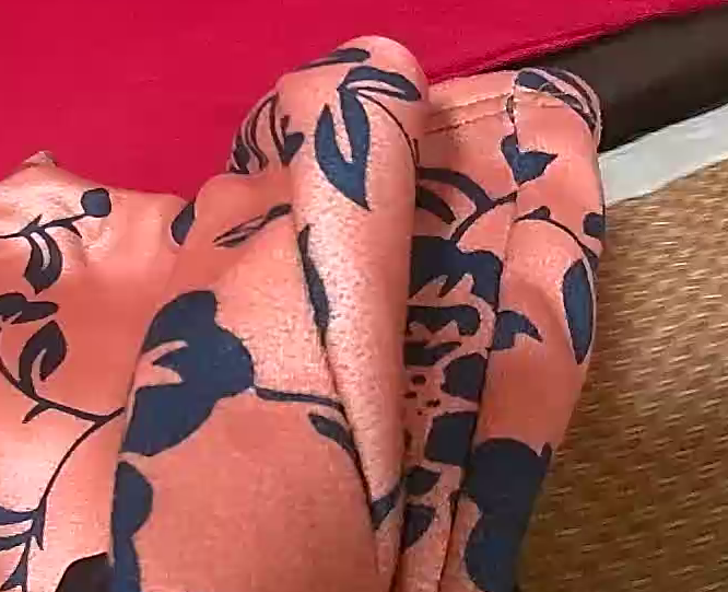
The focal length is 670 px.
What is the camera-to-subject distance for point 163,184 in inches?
14.98

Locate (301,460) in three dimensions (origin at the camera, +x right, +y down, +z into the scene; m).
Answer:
(-0.008, 0.021, 0.084)

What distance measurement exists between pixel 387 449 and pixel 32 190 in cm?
17.8

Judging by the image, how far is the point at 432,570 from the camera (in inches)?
3.52

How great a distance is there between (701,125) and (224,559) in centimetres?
28.8

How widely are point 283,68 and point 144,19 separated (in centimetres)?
9.4

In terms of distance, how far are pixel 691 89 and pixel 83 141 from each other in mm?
347

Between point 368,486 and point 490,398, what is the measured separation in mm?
29

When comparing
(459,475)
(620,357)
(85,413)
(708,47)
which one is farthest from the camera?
(708,47)

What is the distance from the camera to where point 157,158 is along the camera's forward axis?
37.7cm

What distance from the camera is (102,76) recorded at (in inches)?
14.65

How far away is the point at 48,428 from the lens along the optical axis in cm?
14.7

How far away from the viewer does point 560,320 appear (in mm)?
115

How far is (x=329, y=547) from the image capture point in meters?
0.079

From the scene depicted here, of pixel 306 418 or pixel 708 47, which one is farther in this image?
pixel 708 47

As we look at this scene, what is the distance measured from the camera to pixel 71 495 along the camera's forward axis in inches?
5.30

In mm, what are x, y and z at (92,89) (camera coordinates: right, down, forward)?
(-163, -129, 376)

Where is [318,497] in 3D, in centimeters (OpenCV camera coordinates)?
(-0.5, 2.5, 8.2)

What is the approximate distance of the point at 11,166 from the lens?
0.406m

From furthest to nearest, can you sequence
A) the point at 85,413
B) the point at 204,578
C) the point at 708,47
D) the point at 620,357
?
the point at 708,47 → the point at 620,357 → the point at 85,413 → the point at 204,578

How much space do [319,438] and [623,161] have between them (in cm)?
25.1

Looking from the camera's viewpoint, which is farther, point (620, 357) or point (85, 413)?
point (620, 357)

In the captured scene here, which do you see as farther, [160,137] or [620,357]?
[160,137]
